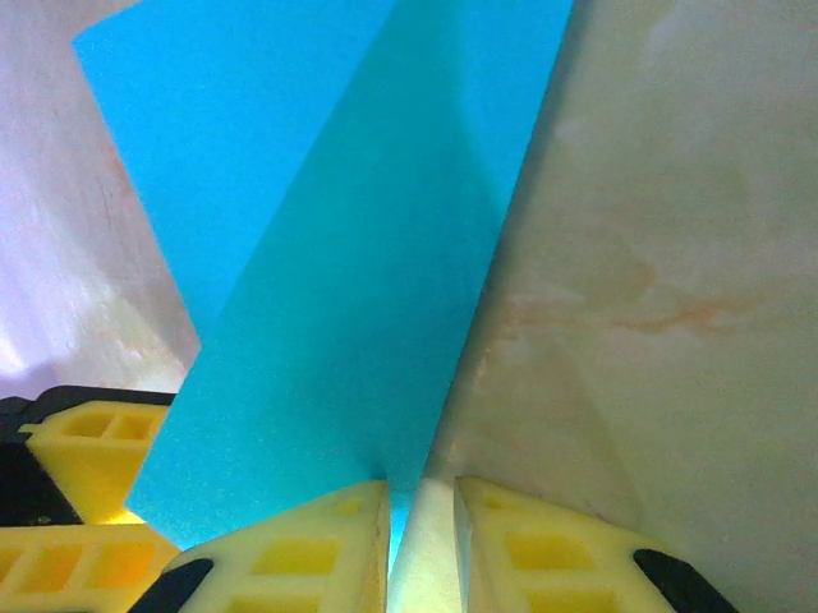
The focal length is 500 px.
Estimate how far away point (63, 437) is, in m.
0.128
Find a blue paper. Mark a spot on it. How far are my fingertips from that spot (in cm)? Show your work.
Where the fingertips would meet: pixel (421, 502), depth ≈ 9.3 cm
Blue paper: pixel (313, 392), depth ≈ 8.8 cm
Forward = object depth - fingertip depth = 8.8 - 9.3 = -0.5 cm
Right of the fingertips ≈ -1.9 cm
Down from the fingertips ≈ -2.1 cm
Distance = √(forward² + right² + down²) = √((-0.5)² + (-1.9)² + (-2.1)²) = 2.9 cm
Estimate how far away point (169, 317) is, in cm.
17.9
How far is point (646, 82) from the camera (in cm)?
4.8
